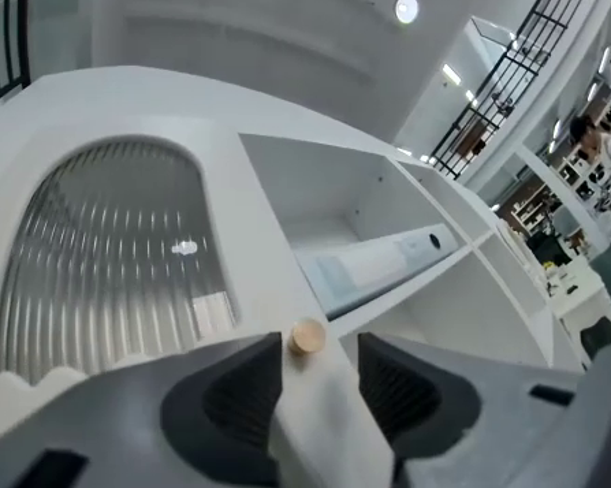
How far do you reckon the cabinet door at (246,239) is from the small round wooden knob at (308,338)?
8.9 cm.

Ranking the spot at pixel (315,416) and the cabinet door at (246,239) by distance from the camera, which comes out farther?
The cabinet door at (246,239).

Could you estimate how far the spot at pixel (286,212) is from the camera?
49.1 cm.

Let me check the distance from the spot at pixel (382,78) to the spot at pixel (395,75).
34.2 cm.

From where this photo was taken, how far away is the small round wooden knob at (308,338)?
12.5 cm.

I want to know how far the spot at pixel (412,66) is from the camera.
343.2 cm.

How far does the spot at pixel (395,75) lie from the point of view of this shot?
370.5 cm.

